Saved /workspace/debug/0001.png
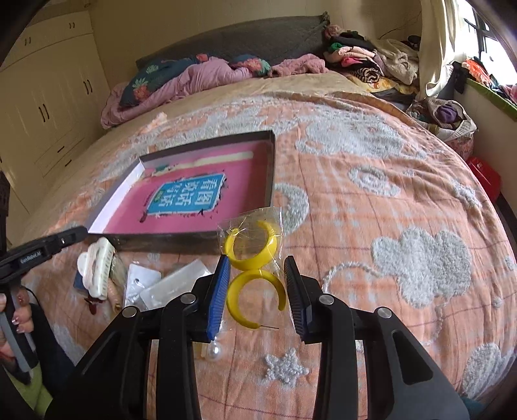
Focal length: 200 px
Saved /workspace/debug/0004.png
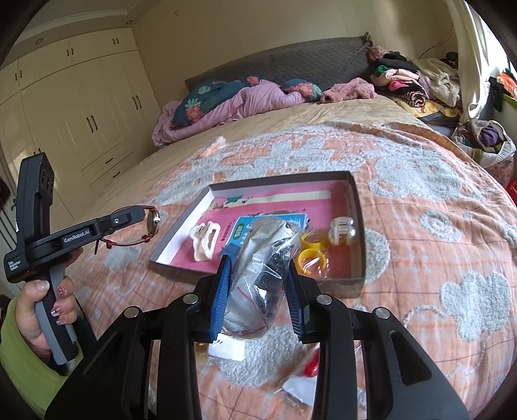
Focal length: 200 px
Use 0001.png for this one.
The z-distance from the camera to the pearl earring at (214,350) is 14 cm.
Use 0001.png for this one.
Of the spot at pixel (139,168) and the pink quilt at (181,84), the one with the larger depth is the pink quilt at (181,84).
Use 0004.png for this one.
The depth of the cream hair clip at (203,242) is 29 cm.
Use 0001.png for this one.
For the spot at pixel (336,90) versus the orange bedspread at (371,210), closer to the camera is the orange bedspread at (371,210).
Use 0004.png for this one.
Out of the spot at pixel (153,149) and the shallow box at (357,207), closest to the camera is the shallow box at (357,207).
